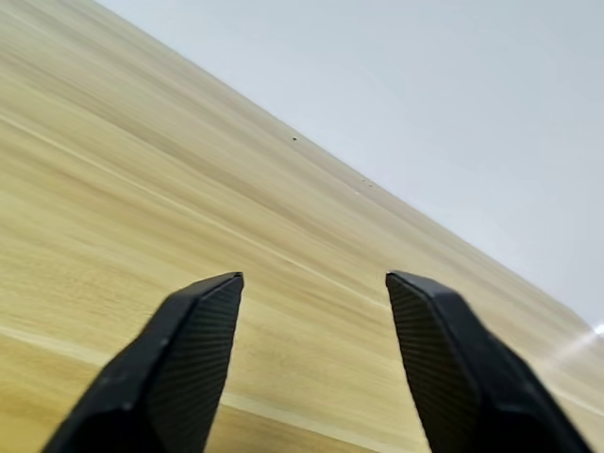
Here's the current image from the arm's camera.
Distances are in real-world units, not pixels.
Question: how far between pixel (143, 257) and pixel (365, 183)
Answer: 49.8 centimetres

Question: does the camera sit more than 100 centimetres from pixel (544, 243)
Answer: no

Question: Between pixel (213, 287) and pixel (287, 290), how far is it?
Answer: 12.7 centimetres

